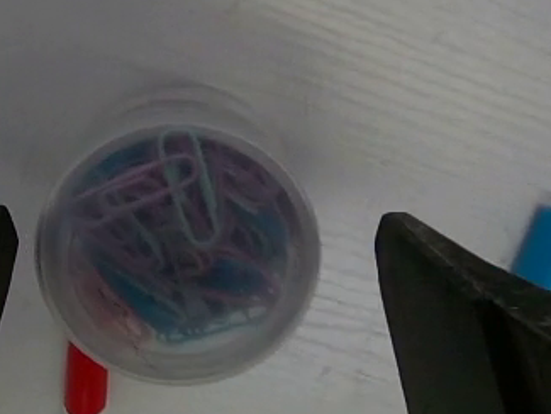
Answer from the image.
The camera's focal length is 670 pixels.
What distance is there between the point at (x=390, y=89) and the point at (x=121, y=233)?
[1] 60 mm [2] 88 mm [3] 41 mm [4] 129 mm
[2] 88 mm
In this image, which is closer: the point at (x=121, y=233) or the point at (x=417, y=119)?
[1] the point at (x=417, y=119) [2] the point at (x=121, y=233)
[2] the point at (x=121, y=233)
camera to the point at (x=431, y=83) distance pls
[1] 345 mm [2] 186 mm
[2] 186 mm
